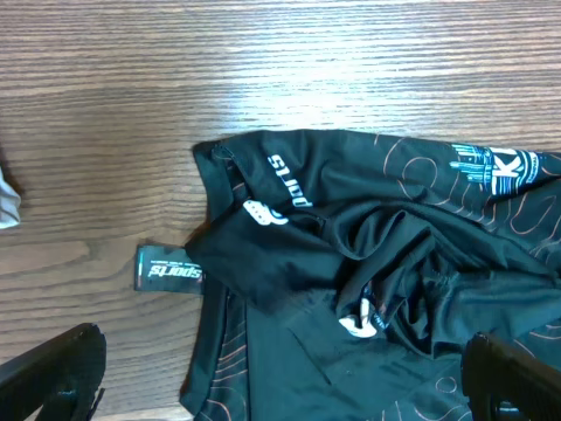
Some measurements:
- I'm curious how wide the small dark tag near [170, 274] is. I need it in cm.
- It's about 2.9 cm across.
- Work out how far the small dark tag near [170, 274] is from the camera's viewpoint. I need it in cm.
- It's roughly 24.5 cm from the lens.
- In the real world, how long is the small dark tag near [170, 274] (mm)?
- Around 41 mm, longest side.
